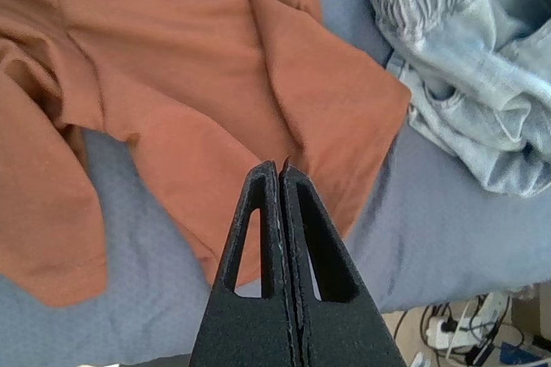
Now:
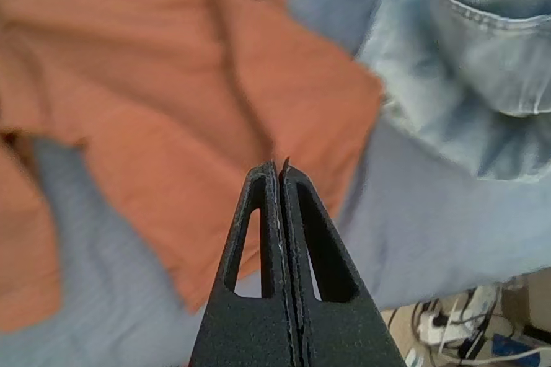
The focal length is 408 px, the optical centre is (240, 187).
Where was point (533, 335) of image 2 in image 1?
[543, 345]
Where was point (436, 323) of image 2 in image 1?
[444, 328]
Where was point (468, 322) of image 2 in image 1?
[477, 329]
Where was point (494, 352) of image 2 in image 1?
[501, 360]
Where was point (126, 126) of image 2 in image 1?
[171, 125]
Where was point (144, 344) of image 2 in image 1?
[173, 328]
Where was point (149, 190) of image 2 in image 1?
[188, 184]
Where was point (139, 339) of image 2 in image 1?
[169, 323]
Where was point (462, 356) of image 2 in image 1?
[469, 362]
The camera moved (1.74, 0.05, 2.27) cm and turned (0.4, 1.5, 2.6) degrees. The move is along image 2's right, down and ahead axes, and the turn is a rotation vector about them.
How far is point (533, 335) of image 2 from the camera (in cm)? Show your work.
Same point in image 1: (543, 345)
Lens distortion: small
Without the rotation = (543, 345) rotated by (-0.4, -1.5, -2.6) degrees = (534, 332)
Shift in y = 332 - 335 = -3 px, too small to triangulate
Depth by eye ~ 131.6 cm
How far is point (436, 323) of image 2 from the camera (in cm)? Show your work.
Same point in image 1: (444, 328)
Lens distortion: small
Without the rotation = (444, 328) rotated by (-0.4, -1.5, -2.6) degrees = (437, 320)
Shift in y = 320 - 323 = -3 px, too small to triangulate
Depth by eye ~ 122.3 cm
